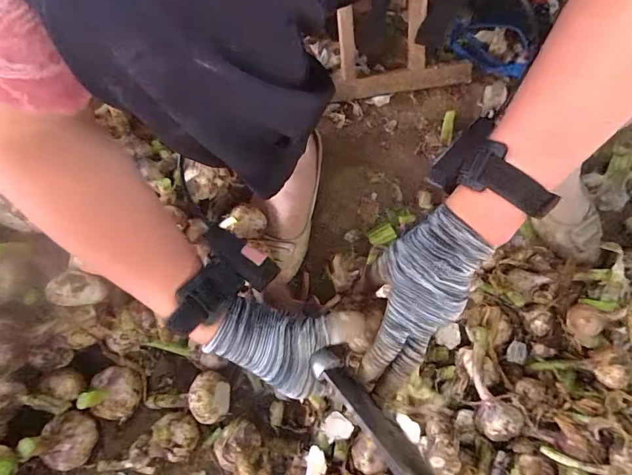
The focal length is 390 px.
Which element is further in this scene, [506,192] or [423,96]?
[423,96]

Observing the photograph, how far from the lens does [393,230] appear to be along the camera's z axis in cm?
54.5

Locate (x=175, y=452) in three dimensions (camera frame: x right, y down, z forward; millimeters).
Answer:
(-166, 256, 445)

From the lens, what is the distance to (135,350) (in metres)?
0.498

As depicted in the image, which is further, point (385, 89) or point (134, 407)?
point (385, 89)

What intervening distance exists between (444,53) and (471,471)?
603mm

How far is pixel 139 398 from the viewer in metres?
0.486

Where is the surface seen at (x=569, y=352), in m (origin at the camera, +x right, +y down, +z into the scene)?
(0.311, 0.142, 0.458)

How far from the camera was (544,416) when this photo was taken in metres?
0.423

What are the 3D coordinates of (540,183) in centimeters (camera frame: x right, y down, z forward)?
(16.3, -3.8, 27.9)

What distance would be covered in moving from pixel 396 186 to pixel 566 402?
0.349 metres

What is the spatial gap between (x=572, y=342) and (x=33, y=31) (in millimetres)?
572

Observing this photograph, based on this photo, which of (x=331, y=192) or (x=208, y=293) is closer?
(x=208, y=293)

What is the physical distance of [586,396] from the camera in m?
0.428

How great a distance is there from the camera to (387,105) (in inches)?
24.76

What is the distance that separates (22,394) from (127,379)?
0.108 meters

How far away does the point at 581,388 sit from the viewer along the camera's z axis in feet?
1.435

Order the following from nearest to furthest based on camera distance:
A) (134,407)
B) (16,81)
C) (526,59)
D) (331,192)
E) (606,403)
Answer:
1. (16,81)
2. (606,403)
3. (134,407)
4. (331,192)
5. (526,59)

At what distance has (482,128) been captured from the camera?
33.7 centimetres

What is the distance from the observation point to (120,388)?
47.4cm

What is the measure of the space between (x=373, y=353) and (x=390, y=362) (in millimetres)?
17

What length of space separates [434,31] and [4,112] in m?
0.598

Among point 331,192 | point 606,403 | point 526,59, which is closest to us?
point 606,403
